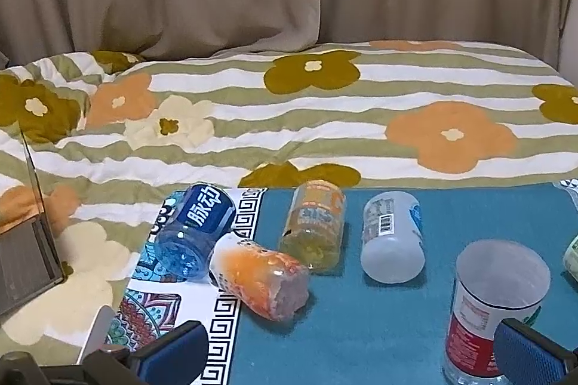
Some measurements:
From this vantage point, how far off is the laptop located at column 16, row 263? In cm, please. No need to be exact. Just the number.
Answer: 68
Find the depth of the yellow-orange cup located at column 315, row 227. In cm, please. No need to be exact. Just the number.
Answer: 41
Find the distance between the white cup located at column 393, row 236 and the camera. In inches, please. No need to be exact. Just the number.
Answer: 15
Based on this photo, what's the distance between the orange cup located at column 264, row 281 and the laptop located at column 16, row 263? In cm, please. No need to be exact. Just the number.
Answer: 65
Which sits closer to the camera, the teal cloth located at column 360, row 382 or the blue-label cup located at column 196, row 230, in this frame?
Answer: teal cloth
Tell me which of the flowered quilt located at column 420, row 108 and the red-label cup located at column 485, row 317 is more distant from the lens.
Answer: flowered quilt
